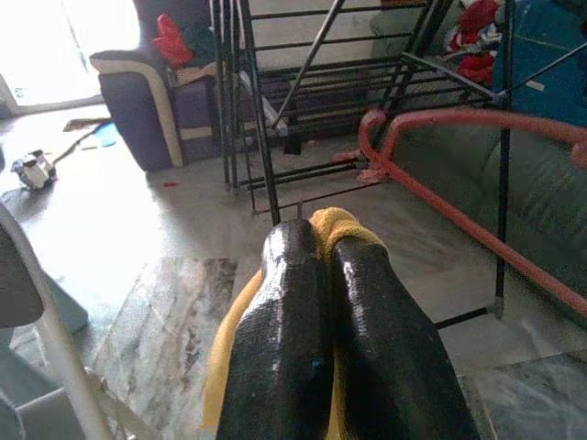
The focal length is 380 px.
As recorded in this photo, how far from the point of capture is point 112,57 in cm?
121.0

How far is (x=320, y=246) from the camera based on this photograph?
0.085m

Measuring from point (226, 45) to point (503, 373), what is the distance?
974mm

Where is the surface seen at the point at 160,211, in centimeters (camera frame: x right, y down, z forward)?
(-48.3, -2.3, 131.6)

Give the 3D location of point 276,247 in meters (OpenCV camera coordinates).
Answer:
(-0.004, 0.006, 0.080)

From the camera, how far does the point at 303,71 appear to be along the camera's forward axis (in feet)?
1.582

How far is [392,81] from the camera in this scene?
3.722ft

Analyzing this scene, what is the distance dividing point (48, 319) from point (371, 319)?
1.143 ft

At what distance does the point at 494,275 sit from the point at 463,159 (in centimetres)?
34.0

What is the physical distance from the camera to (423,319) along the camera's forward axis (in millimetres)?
64

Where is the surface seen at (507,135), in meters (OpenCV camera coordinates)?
(0.459, -0.179, 0.802)

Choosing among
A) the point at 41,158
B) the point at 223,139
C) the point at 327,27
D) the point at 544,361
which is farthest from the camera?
the point at 41,158

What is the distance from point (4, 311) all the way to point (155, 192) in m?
1.160

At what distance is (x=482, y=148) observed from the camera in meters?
0.938

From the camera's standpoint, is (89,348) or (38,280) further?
(89,348)

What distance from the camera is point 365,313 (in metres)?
0.063

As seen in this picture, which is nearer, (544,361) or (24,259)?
(24,259)

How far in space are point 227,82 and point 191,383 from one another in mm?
712

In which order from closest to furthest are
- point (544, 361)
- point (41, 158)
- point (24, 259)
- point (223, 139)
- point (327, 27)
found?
point (24, 259) < point (327, 27) < point (544, 361) < point (223, 139) < point (41, 158)

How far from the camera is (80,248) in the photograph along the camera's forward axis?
45.98 inches

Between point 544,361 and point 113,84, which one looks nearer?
point 544,361

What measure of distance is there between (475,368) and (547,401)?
14.5 centimetres

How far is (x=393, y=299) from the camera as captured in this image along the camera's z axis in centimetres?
6.5
